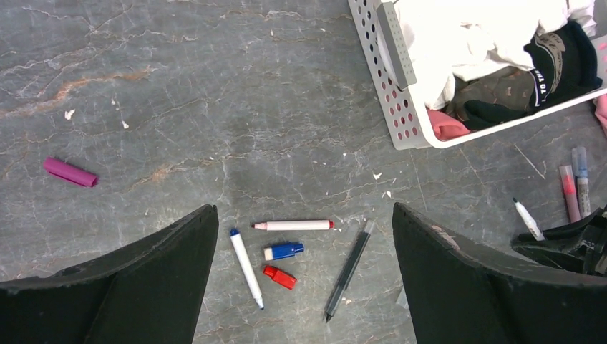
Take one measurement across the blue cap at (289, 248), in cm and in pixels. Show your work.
Actual span ≈ 4.1 cm
Edge pixels: (264, 254), (303, 246)
Apparent span = sqrt((303 - 264)^2 + (254 - 246)^2) = 40 px
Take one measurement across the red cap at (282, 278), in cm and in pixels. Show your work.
Actual span ≈ 3.6 cm
Edge pixels: (264, 268), (295, 285)
Apparent span = sqrt((295 - 264)^2 + (285 - 268)^2) = 35 px
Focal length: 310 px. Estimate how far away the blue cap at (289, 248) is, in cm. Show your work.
Distance from the camera = focal length * actual span / apparent span = 310 * 4.1 / 40 = 31.8 cm
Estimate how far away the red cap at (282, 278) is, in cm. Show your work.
Distance from the camera = focal length * actual span / apparent span = 310 * 3.6 / 35 = 31.9 cm
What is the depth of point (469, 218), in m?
0.387
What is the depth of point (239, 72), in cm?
32.6
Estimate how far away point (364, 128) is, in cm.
35.8
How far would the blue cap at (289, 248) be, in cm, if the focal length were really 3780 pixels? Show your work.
Distance from the camera = focal length * actual span / apparent span = 3780 * 4.1 / 40 = 387.4 cm
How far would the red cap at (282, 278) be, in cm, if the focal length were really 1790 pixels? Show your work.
Distance from the camera = focal length * actual span / apparent span = 1790 * 3.6 / 35 = 184.1 cm
